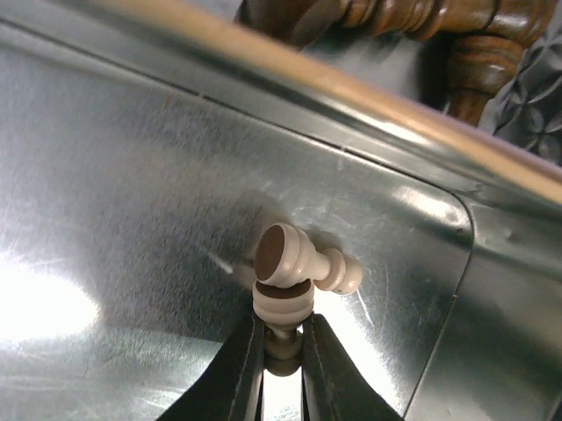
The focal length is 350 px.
Q1. Estimate, in the real 3D scene, the distance from pixel (297, 348) to pixel (399, 251). Roughly is fine.
A1. 4cm.

Q2. Seen from the camera, which is farther off, pixel (297, 348) or pixel (414, 394)?
A2. Pixel (414, 394).

Q3. Along the viewing direction, how far away is pixel (530, 372)? Roughly is fine.
A3. 9cm.

Q4. Please determine how far apart pixel (530, 372) and pixel (486, 259) are. Roughly is fine.
A4. 3cm.

Q5. Give me the direct distance from pixel (68, 106) to pixel (334, 138). Roughly is fine.
A5. 6cm.

Q6. From the viewpoint of this shot, is pixel (334, 138) under 5cm away?
A6. No.

Q7. Pixel (399, 251) or pixel (68, 106), which one's closer?
A7. Pixel (68, 106).

